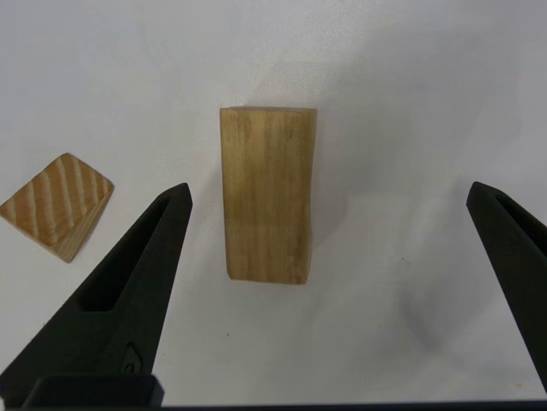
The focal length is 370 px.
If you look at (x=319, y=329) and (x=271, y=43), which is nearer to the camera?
(x=271, y=43)

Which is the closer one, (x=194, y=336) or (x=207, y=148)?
(x=207, y=148)

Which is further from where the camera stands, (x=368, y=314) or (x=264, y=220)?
(x=368, y=314)

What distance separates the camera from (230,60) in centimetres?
14.1

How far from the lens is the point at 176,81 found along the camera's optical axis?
147 millimetres

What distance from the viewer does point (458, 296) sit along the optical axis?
153mm

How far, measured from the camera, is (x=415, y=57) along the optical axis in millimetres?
130

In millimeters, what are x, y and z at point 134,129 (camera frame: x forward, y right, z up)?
(155, -56, 31)

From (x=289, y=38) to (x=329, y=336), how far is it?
128mm

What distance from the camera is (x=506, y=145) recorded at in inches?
5.22

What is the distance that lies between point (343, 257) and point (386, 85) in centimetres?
7.2

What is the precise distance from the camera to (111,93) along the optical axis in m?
0.153

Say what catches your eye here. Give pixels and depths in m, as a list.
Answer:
- arched block (268, 194): 0.123 m
- triangular block (56, 206): 0.154 m

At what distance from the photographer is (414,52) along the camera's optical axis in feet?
0.424

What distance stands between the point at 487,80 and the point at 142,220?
0.126 meters

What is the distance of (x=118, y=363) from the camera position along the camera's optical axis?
7.1 centimetres

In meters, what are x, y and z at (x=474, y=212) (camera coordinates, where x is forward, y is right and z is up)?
(0.113, 0.065, -0.002)

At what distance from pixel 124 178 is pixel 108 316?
0.099 m
